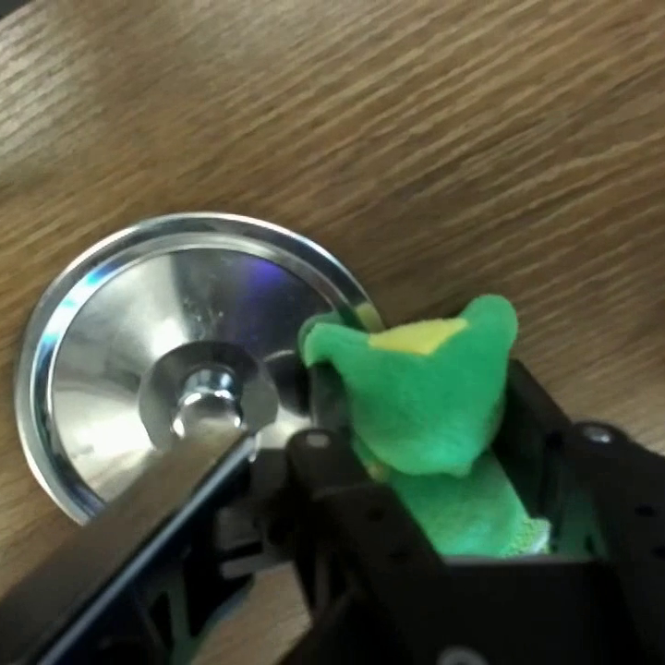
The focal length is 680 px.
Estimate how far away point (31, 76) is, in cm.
16.0
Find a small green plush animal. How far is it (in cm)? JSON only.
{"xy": [422, 370], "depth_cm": 14.6}
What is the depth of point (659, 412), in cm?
19.7
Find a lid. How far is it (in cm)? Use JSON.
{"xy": [159, 358], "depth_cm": 18.1}
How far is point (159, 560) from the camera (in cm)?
9.5
